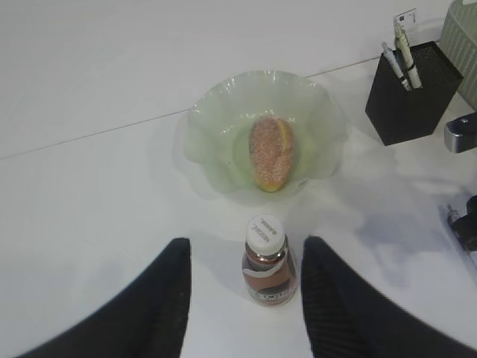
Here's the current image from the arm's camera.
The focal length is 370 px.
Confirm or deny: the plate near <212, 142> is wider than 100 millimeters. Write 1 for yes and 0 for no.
1
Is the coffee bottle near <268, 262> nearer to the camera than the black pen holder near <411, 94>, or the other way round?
coffee bottle
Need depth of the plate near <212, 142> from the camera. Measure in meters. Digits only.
0.532
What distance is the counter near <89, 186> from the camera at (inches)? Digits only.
21.3
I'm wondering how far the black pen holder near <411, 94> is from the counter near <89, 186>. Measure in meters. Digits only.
0.452
